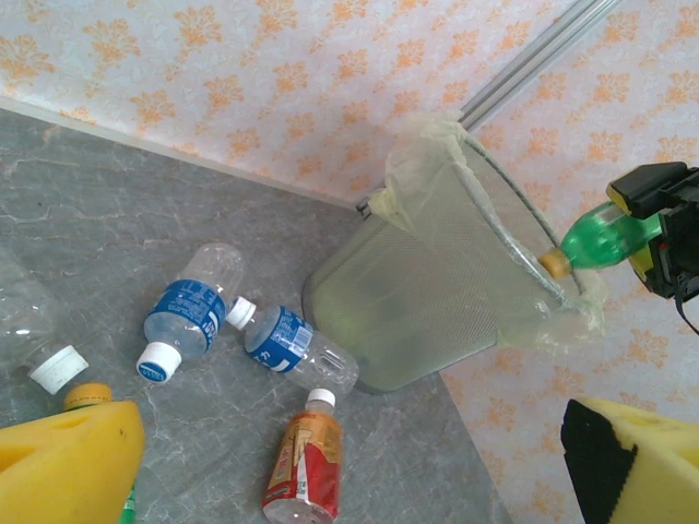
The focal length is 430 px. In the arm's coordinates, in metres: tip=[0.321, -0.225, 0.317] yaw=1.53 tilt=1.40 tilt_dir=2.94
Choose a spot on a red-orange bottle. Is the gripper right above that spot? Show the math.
Red-orange bottle: at (300, 475)
Going straight down, the gripper lands: below the picture
Offset right in the picture ≈ 0.166 m
Offset up in the picture ≈ 0.119 m
Picture right, in the arm's axes = (cos(yaw), sin(yaw)) = (cos(1.53), sin(1.53)) = (0.041, 0.999)
Picture up, in the arm's axes = (-sin(yaw), cos(yaw)) = (-0.999, 0.041)
Move = offset right × picture right + offset up × picture up = 0.166 × (0.041, 0.999) + 0.119 × (-0.999, 0.041) = (-0.112, 0.171) m
Goal = tip + move = (0.321, -0.225) + (-0.112, 0.171) = (0.209, -0.054) m
Distance to move = √((-0.112)² + 0.171²) = 0.204 m
Lined up (within 0.02 m)? 0.204 ≥ 0.02, so no
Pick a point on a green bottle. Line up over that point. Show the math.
Green bottle: at (612, 233)
Going straight down, the gripper lands: below the picture
Offset right in the picture ≈ 0.289 m
Offset up in the picture ≈ 0.288 m
Picture right, in the arm's axes = (cos(yaw), sin(yaw)) = (cos(1.53), sin(1.53)) = (0.041, 0.999)
Picture up, in the arm's axes = (-sin(yaw), cos(yaw)) = (-0.999, 0.041)
Move = offset right × picture right + offset up × picture up = 0.289 × (0.041, 0.999) + 0.288 × (-0.999, 0.041) = (-0.276, 0.301) m
Goal = tip + move = (0.321, -0.225) + (-0.276, 0.301) = (0.045, 0.076) m
Distance to move = √((-0.276)² + 0.301²) = 0.408 m
Already lined up (within 0.02 m)? 0.408 ≥ 0.02, so no
